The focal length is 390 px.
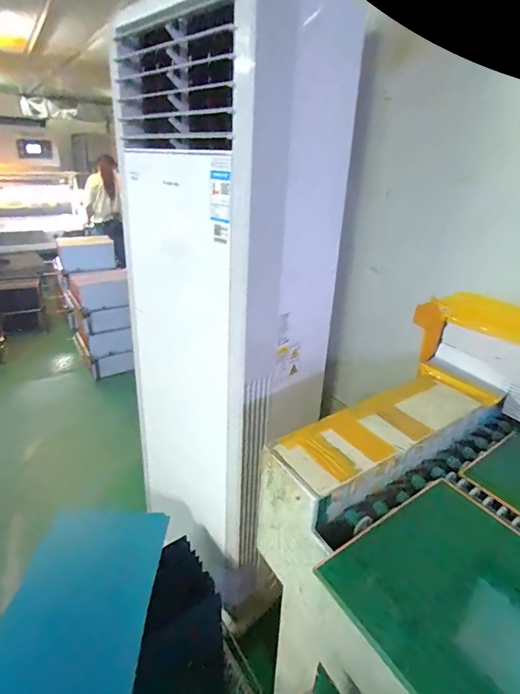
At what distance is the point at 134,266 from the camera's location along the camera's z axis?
1214 millimetres

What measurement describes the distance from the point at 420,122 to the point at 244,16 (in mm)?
542

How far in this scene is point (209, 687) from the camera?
1136 millimetres

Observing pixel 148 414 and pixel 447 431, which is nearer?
pixel 447 431

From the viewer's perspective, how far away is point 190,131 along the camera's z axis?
91.7 centimetres

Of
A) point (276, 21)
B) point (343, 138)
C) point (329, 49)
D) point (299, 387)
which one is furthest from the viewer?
point (299, 387)

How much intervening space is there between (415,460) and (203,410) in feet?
3.002

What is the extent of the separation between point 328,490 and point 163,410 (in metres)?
1.011

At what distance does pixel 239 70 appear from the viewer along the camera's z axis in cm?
67.3

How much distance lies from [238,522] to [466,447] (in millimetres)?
684

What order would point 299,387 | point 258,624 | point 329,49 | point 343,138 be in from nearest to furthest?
point 329,49 < point 343,138 < point 299,387 < point 258,624

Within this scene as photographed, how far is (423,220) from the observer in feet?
3.446

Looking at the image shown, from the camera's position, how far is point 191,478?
5.184 ft

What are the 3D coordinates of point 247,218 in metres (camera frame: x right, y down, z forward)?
(-0.029, -0.277, 0.810)

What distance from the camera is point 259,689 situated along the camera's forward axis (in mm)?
1144

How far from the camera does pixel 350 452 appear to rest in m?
0.731

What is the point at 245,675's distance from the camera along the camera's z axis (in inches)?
45.43

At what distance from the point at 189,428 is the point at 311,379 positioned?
24.57 inches

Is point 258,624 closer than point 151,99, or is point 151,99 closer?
point 151,99

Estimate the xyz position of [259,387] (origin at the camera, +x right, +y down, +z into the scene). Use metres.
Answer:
(-0.004, 0.103, 1.040)

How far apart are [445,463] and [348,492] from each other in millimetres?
260

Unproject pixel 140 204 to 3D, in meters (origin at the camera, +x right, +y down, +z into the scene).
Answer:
(-0.348, -0.413, 1.080)

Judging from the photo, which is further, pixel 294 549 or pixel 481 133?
pixel 481 133
